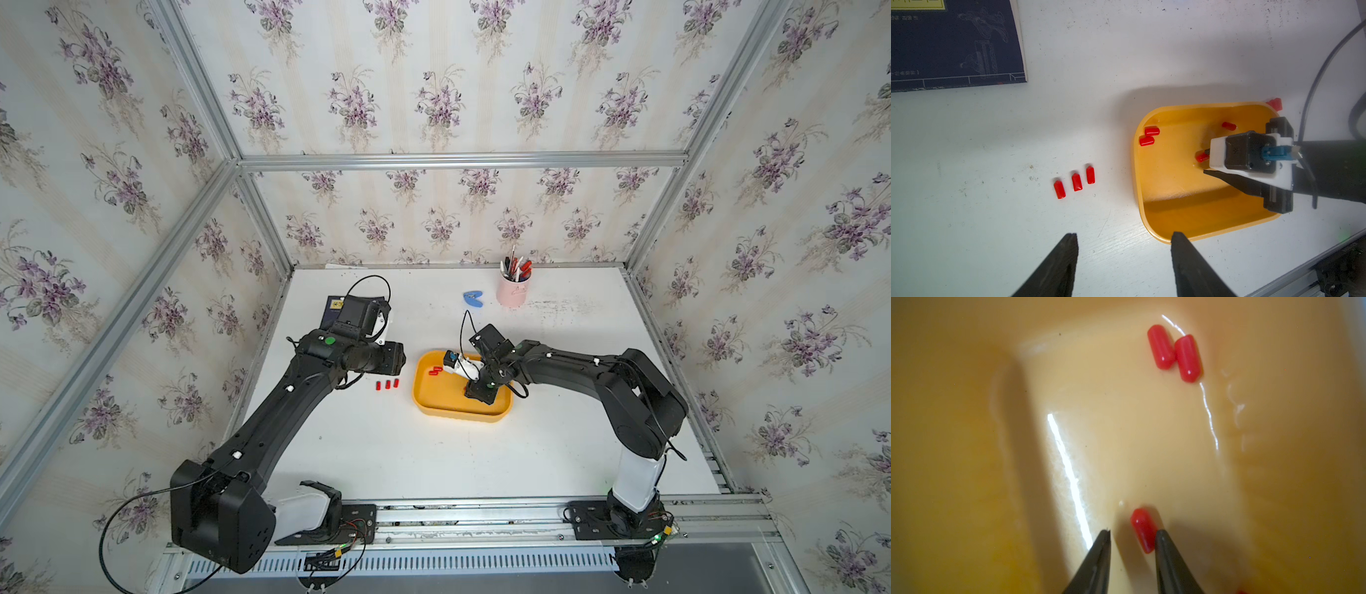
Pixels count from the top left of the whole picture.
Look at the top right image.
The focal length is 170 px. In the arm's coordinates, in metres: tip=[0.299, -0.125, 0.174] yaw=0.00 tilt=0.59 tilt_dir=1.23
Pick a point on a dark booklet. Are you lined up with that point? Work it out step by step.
Dark booklet: pixel (955, 43)
Spot straight below the gripper: (1102, 191)
Offset right in the image ≈ -0.190 m
Offset up in the image ≈ 0.185 m
Image right, in the arm's axes = (cos(yaw), sin(yaw)) = (cos(0.00), sin(0.00)) = (1.000, 0.000)
Image up, in the arm's axes = (-sin(yaw), cos(yaw)) = (0.000, 1.000)
Move = offset right · image right + offset up · image up = -0.190 · (1.000, 0.000) + 0.185 · (0.000, 1.000) = (-0.190, 0.185) m
New position = tip + move = (0.299, -0.125) + (-0.190, 0.185) = (0.109, 0.060) m
Distance to move = √((-0.190)² + 0.185²) = 0.265 m
Lined up (within 0.02 m)? 0.265 ≥ 0.02, so no
